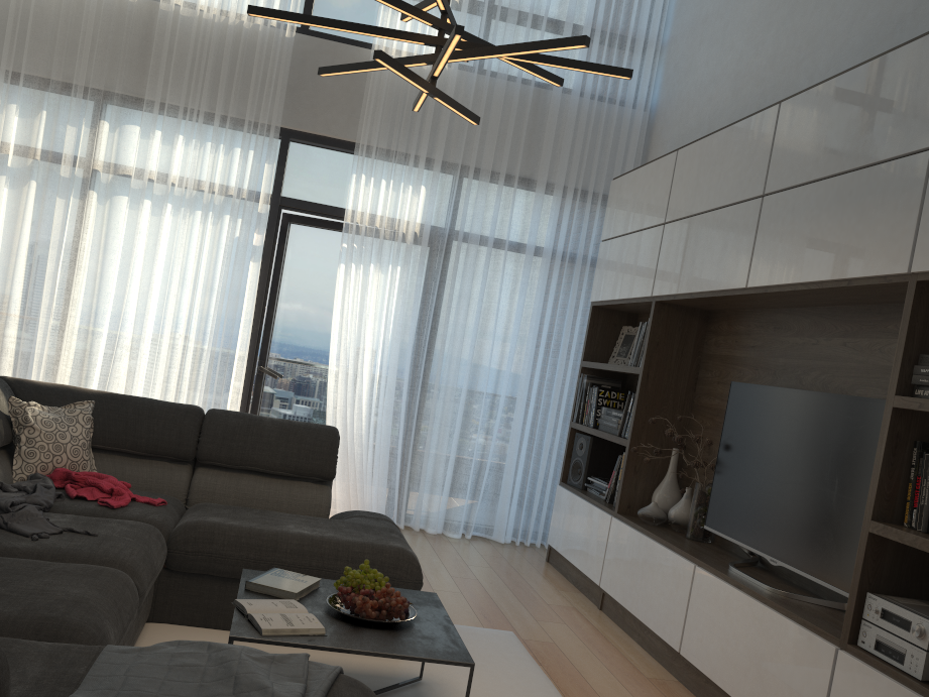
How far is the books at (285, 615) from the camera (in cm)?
266.8
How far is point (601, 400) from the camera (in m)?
5.55
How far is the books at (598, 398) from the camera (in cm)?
566.7
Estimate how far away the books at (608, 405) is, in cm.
540.8
